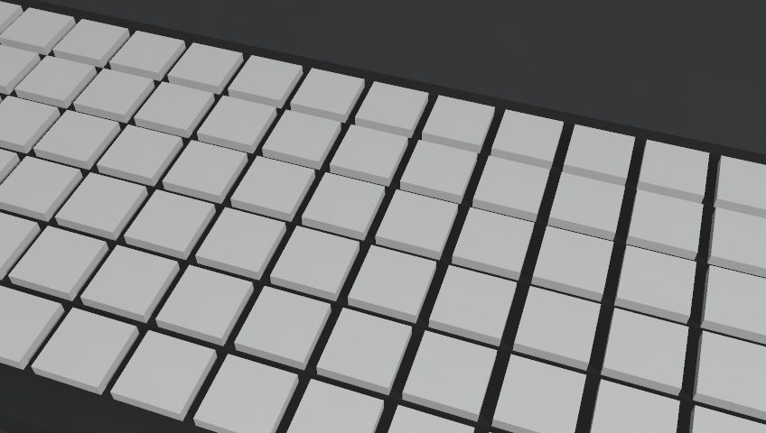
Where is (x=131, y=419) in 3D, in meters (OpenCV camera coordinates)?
(-0.051, 0.041, 0.173)

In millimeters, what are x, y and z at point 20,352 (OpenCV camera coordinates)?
(-77, 29, 180)

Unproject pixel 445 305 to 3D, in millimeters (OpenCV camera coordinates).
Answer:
(14, 20, 188)

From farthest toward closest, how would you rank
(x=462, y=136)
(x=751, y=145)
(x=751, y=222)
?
(x=751, y=145)
(x=462, y=136)
(x=751, y=222)

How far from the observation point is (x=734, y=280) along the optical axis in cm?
19.2

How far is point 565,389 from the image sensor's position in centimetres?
17.3

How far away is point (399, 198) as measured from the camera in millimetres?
209

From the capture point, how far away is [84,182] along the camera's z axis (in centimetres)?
21.3

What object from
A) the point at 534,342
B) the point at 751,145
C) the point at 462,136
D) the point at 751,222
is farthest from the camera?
the point at 751,145

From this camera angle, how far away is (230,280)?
0.192m

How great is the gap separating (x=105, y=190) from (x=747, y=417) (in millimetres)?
156

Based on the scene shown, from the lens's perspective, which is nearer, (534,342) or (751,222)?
(534,342)

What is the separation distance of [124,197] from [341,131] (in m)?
0.060

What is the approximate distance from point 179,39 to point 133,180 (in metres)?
0.060

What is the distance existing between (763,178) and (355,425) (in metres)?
0.122

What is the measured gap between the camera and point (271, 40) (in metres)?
0.280

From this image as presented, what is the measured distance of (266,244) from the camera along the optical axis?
199mm

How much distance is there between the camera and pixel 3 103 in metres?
0.234

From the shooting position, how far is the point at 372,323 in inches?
7.26

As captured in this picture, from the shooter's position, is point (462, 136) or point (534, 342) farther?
point (462, 136)

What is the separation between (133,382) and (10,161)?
0.079 metres

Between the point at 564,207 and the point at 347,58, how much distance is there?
100mm
